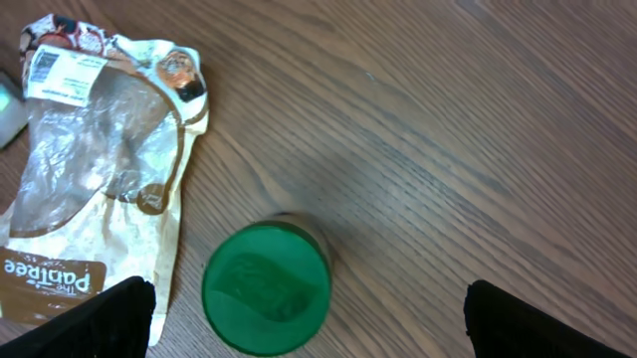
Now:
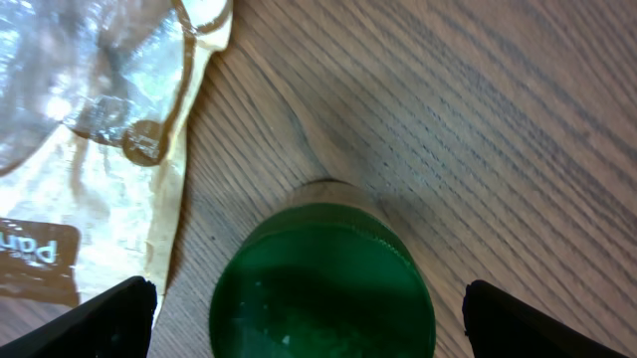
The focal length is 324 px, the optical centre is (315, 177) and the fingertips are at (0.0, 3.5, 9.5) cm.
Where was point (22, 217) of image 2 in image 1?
[68, 257]
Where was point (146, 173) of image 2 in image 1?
[154, 220]
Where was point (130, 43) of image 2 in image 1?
[142, 135]
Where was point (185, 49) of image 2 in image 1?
[178, 135]
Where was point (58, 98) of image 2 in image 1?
[95, 174]
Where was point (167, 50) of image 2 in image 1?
[166, 136]
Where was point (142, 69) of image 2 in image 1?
[150, 150]
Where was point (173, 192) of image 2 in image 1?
[172, 232]
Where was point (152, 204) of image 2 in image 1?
[158, 241]
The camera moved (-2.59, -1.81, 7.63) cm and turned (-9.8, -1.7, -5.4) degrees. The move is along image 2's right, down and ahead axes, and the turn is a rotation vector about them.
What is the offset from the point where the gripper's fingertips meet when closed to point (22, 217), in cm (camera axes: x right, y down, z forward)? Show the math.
In image 1: (68, 257)
Lens distortion: small
With the camera's turn undone = (68, 257) rotated by (9.8, 1.7, 5.4) degrees = (84, 177)
Disparity in x = 84 - 22 = 62 px
Pixels from centre = 84 - 315 = -231 px
Depth = (focal length * move right - pixels from centre * move ahead) / disparity = (324 * (-2.59) - (-231) * 7.63) / 62 = (-839.16 - (-1762.53)) / 62 = 923.37 / 62 = 14.9 cm
Right of the camera ~ -13.7 cm
Down from the camera ~ 1.8 cm
Offset = (right, down, depth) - fingertips = (-13.7, 1.8, 14.9) - (0.0, 3.5, 9.5) = (-13.7, -1.7, 5.4) cm
Between the fingers? no
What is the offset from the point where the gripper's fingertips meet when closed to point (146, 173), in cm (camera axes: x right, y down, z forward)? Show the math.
In image 1: (154, 220)
Lens distortion: small
With the camera's turn undone = (154, 220) rotated by (9.8, 1.7, 5.4) degrees = (166, 150)
Disparity in y = 150 - 173 = -23 px
Pixels from centre = 150 - 177 = -27 px
Depth = (focal length * move down - pixels from centre * move ahead) / disparity = (324 * (-1.81) - (-27) * 7.63) / (-23) = (-586.44 - (-206.01)) / (-23) = -380.43 / (-23) = 16.5 cm
Right of the camera = (x - centre x) * depth / focal length = (146 - 315) * 16.5 / 324 = -8.6 cm
Down from the camera = (y - centre y) * depth / focal length = (173 - 177) * 16.5 / 324 = -0.2 cm
Offset = (right, down, depth) - fingertips = (-8.6, -0.2, 16.5) - (0.0, 3.5, 9.5) = (-8.6, -3.7, 7.0) cm
Between the fingers? no
